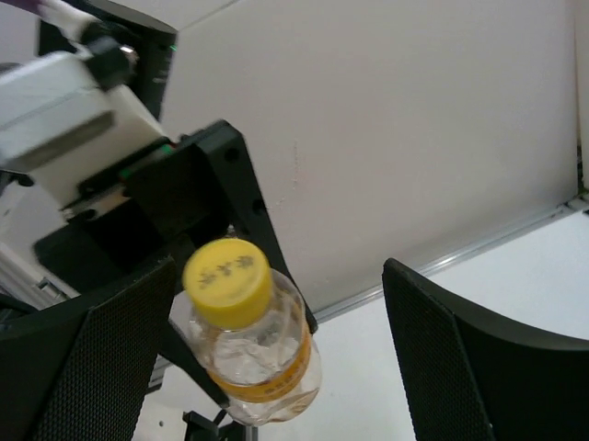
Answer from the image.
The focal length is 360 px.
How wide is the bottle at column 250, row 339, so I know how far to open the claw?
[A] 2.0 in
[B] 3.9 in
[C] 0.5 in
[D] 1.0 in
[A]
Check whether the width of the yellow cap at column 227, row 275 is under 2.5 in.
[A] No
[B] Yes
[B]
